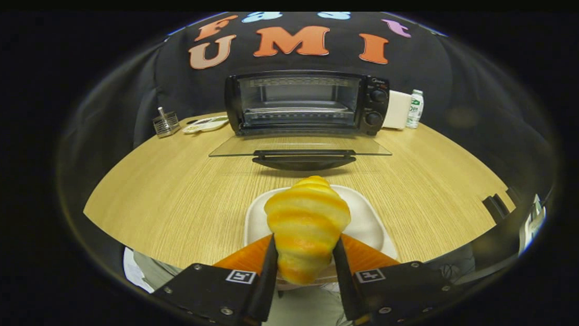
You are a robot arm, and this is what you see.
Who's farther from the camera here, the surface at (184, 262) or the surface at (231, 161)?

surface at (231, 161)

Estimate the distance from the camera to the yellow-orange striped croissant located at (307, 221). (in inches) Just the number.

4.5

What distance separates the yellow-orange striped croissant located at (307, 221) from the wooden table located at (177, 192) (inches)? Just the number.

9.1

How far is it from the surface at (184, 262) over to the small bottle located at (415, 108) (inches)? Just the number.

27.7

